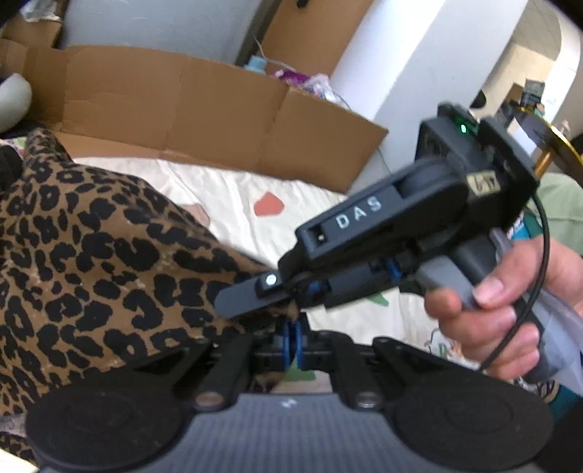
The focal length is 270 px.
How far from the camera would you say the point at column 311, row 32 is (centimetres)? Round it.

56 cm

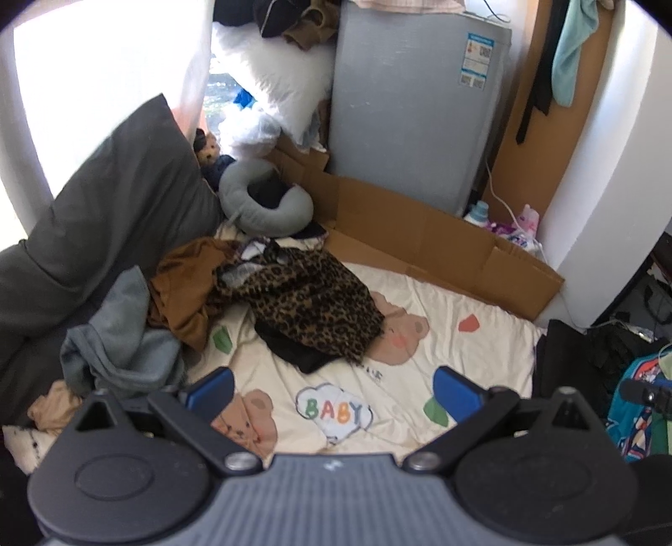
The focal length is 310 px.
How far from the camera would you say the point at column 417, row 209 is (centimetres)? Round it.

81 cm

